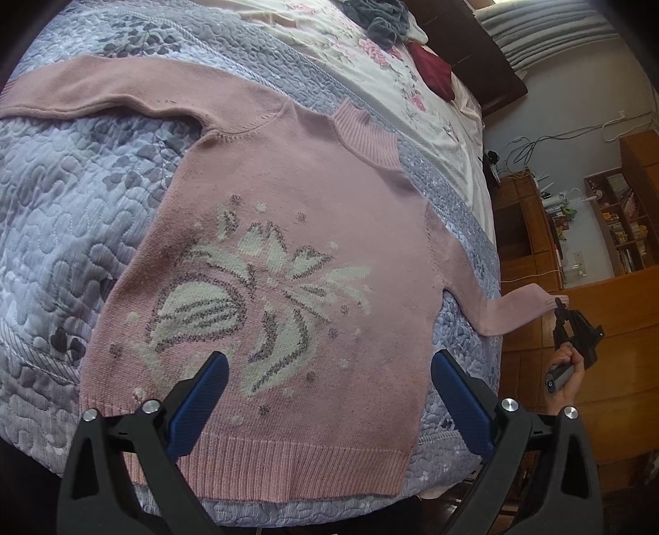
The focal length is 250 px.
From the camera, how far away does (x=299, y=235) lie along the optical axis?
28.6cm

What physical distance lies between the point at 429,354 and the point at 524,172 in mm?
2258

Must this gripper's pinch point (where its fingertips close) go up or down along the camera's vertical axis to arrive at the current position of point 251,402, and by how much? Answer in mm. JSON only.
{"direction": "down", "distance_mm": 79}

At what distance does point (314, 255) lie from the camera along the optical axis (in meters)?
0.293

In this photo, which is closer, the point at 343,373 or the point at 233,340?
the point at 233,340

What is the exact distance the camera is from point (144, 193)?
0.176 metres

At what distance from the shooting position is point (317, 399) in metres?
0.251

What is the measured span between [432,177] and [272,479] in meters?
0.659

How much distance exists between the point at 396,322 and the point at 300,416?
0.600ft

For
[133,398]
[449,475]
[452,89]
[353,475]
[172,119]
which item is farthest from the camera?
[452,89]

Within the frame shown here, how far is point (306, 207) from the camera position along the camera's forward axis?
0.996ft

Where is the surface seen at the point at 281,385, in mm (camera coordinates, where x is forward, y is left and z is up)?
(226, 46, -103)

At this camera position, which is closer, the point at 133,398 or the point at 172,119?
the point at 133,398

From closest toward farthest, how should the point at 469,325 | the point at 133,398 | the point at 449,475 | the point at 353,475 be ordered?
the point at 133,398
the point at 353,475
the point at 449,475
the point at 469,325

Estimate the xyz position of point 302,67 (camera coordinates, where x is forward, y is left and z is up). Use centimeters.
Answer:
(37.9, 5.4, 43.2)

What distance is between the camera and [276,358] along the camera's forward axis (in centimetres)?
23.2

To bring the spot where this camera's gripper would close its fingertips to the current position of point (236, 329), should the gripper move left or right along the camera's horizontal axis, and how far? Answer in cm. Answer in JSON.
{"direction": "left", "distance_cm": 8.4}

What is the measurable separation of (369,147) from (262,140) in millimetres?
230

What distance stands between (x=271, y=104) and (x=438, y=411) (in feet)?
1.911

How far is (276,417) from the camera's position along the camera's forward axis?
218 mm

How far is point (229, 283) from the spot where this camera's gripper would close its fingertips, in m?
0.135

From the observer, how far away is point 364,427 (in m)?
0.275

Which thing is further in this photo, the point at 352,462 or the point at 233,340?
the point at 352,462

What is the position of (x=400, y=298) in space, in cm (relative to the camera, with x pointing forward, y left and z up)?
(35.7, -10.3, -2.8)

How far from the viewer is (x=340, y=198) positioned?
1.133 feet

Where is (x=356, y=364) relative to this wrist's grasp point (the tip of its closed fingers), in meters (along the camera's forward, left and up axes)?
(0.158, -0.032, -0.067)

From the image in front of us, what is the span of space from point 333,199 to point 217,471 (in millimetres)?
352
